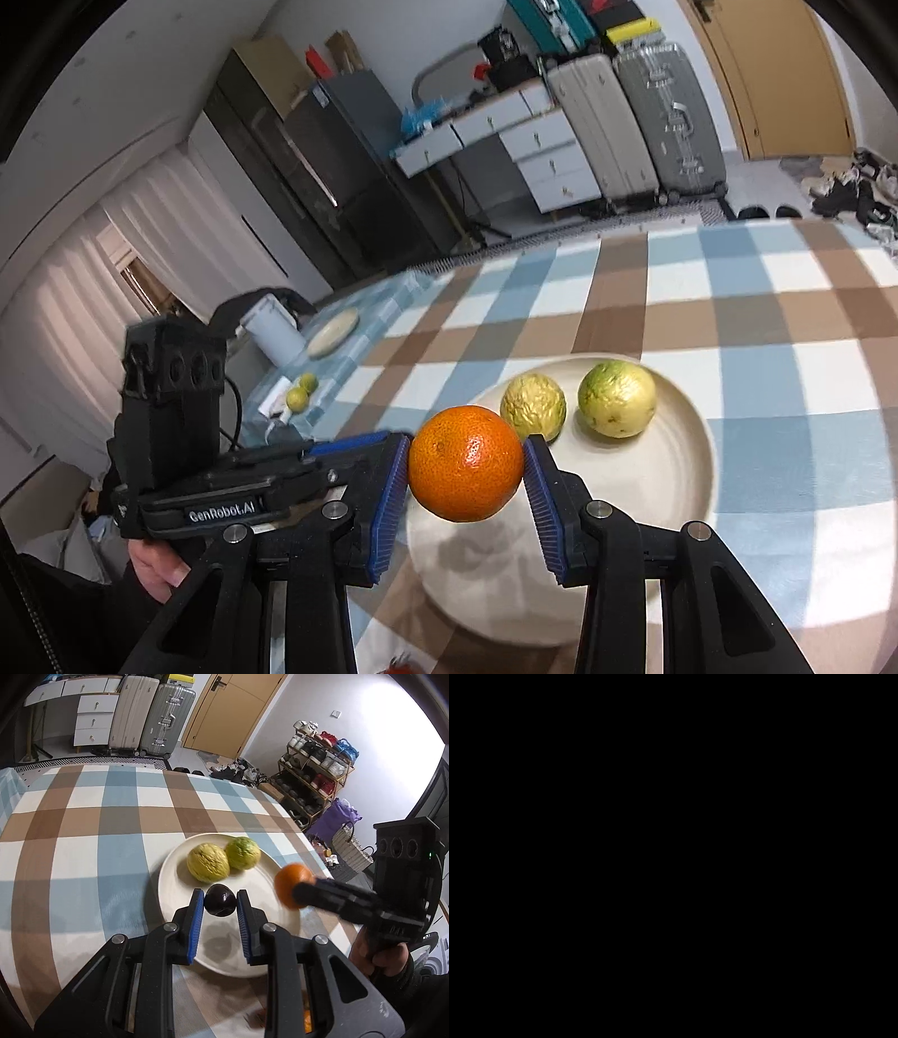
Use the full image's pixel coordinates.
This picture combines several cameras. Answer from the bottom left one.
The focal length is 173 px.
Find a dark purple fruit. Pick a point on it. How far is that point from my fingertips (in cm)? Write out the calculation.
Where the fingertips would meet: at (219, 894), depth ≈ 13.1 cm
Dark purple fruit: at (219, 904), depth ≈ 11.7 cm
Ahead = object depth − fingertip depth = 11.7 − 13.1 = -1.4 cm
Right of the fingertips ≈ 0.0 cm
Down from the fingertips ≈ 0.4 cm
Total distance = √(ahead² + right² + down²) = √((-1.4)² + 0.0² + 0.4²) = 1.5 cm
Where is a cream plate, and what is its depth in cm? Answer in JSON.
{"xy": [275, 911], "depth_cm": 23.4}
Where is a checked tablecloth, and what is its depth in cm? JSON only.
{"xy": [84, 831], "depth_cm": 18.4}
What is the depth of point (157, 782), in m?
0.328
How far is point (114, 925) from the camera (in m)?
0.137
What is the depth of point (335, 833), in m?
1.044
